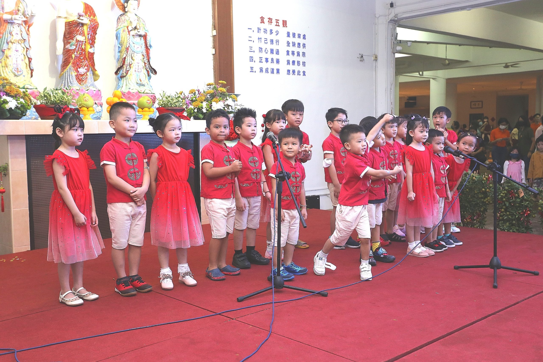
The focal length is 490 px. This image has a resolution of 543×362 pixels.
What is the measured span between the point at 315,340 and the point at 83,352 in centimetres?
106

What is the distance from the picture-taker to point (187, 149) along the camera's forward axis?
5453 millimetres

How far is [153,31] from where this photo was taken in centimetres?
597

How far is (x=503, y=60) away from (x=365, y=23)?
22.7 ft

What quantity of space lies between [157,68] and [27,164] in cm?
222

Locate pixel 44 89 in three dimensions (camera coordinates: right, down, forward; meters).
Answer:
(-2.20, -0.89, 4.71)

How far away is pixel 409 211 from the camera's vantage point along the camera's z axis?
12.8ft

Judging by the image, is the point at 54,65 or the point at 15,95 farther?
the point at 54,65

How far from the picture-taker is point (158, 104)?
568 centimetres

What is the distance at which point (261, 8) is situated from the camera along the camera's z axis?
22.4 feet

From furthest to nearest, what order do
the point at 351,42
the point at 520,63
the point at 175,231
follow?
1. the point at 520,63
2. the point at 351,42
3. the point at 175,231

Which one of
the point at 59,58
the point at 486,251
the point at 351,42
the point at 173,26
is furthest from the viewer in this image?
the point at 351,42

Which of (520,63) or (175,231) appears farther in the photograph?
(520,63)

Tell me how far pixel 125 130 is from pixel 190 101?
2.67 meters

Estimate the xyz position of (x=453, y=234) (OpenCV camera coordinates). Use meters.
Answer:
(1.79, 0.53, 4.79)

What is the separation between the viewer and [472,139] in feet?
13.9

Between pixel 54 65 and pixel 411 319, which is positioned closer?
pixel 411 319

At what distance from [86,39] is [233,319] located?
3776mm

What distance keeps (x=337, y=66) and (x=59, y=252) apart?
595 cm

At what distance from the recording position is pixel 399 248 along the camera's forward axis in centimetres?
422

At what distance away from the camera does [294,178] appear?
3.30 m

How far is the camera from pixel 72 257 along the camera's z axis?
2805 mm

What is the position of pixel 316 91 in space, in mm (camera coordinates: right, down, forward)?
(688, -1380, 7520)
